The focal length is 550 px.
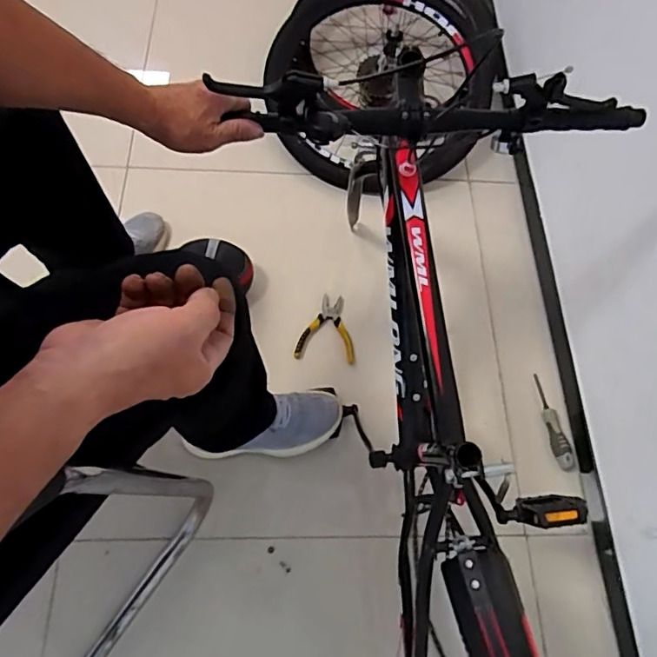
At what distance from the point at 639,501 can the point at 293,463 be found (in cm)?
62.7

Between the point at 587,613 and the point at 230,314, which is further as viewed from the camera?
the point at 587,613

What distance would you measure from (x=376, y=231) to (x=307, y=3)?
0.686 metres

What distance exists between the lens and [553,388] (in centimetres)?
109.3

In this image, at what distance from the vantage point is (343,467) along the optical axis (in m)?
1.008

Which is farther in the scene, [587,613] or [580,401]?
[580,401]

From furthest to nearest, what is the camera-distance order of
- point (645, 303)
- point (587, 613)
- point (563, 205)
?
point (563, 205), point (645, 303), point (587, 613)

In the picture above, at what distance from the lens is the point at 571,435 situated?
41.24 inches

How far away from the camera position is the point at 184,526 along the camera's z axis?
90.0 cm

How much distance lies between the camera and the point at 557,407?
1073 millimetres

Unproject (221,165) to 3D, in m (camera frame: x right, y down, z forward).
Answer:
(-0.255, -0.387, 1.297)

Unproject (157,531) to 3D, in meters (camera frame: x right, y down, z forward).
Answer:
(-0.294, 0.349, 0.940)

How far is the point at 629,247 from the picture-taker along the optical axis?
108.1 centimetres

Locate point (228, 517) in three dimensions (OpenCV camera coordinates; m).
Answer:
(-0.175, 0.332, 0.959)

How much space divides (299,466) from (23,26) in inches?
30.75

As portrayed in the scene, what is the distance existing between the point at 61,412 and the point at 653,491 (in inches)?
39.82

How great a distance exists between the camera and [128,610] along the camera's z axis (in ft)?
2.895

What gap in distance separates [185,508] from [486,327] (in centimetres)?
69.5

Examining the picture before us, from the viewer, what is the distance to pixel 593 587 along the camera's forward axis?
37.42 inches

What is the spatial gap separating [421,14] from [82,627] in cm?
148.6

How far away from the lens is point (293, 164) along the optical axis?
1.295 meters

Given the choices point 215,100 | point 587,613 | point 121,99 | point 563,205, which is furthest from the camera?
point 563,205

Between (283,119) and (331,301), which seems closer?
(283,119)
